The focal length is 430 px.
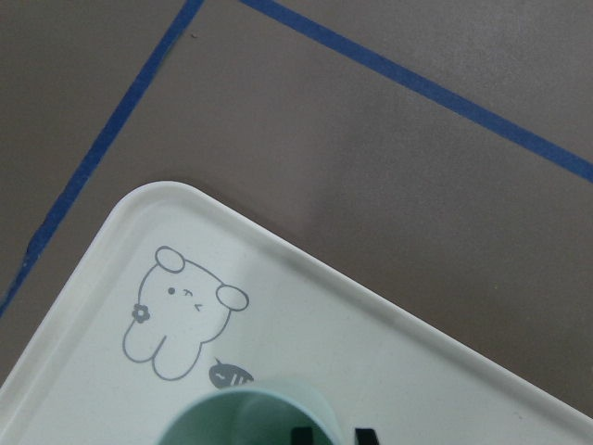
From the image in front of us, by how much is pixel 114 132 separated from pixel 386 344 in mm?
200

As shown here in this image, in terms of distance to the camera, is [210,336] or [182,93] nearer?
[210,336]

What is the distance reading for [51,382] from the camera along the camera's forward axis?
0.778 ft

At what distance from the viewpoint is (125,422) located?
232mm

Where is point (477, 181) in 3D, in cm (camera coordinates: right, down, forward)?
(10.3, -2.3, 24.4)

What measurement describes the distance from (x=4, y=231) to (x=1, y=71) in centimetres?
9.9

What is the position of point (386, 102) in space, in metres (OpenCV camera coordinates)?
(0.053, -0.070, 0.252)

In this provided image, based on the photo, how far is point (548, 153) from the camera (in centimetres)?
24.4

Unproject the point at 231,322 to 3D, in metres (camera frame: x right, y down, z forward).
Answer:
(-0.036, 0.056, 0.236)

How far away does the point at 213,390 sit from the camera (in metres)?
0.234

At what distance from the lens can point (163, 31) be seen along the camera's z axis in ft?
0.860

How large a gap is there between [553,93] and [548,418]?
0.593 ft

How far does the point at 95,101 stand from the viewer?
0.258m

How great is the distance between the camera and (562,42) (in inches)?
9.93

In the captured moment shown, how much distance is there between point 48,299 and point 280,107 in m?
0.174

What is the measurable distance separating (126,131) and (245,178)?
0.078m

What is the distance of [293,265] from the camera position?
0.238 metres

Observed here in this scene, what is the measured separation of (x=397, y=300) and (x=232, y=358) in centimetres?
9.7

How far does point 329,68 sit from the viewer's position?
25.5 cm
